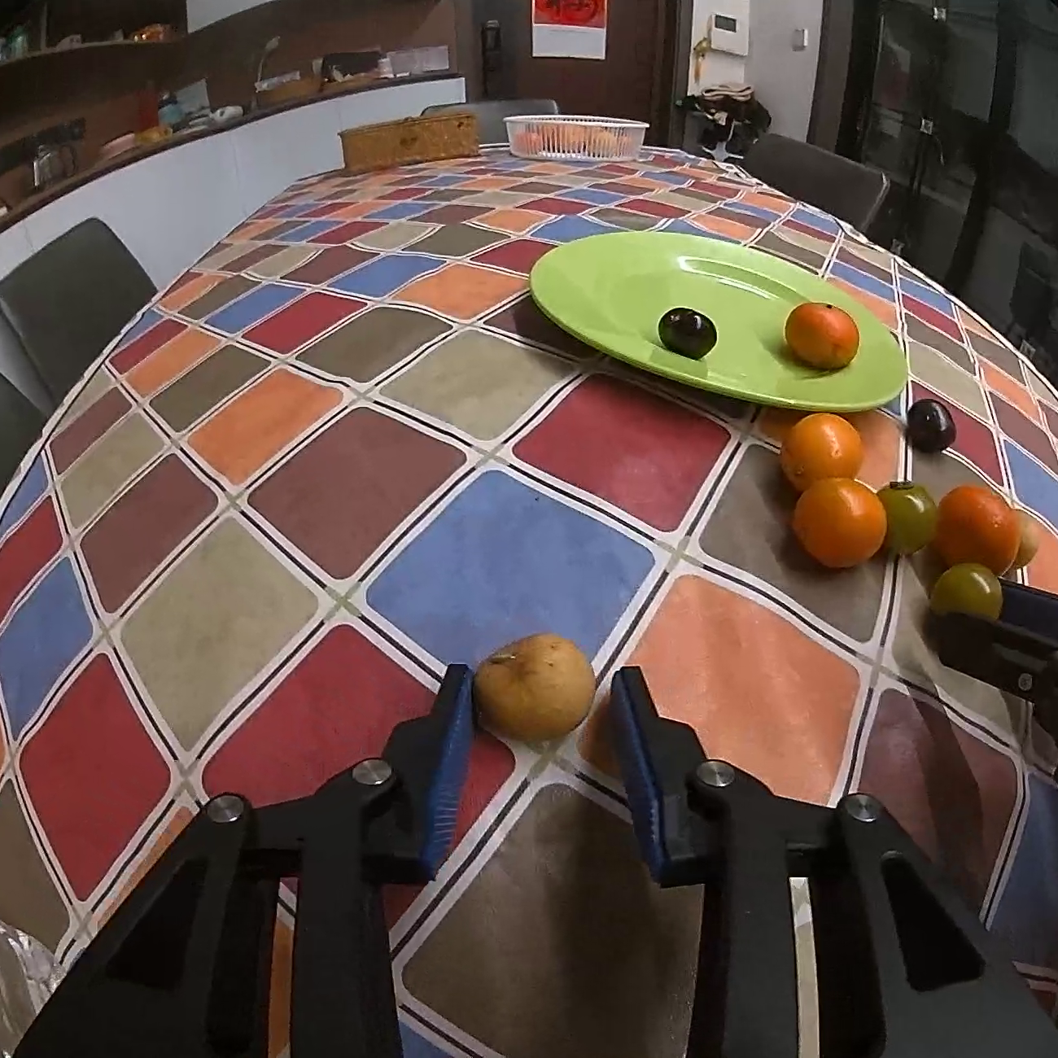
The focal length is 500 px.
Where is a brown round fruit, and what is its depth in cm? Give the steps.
Location: (532, 688)
Opposite edges: (480, 710), (591, 669)
Size in pixels = sqrt((591 - 480)**2 + (710 - 669)**2) = 118 px
Real size ~ 2.7 cm
Distance from the camera = focal length * real size / size in pixels = 500 * 2.7 / 118 = 11.4 cm
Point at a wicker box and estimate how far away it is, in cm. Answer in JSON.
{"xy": [406, 141], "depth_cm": 64.6}
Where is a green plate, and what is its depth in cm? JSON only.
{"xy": [605, 288], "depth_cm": 26.0}
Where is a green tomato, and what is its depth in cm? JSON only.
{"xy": [912, 512], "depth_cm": 14.1}
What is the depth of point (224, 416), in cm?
20.8
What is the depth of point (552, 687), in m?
0.107
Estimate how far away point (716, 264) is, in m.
0.292
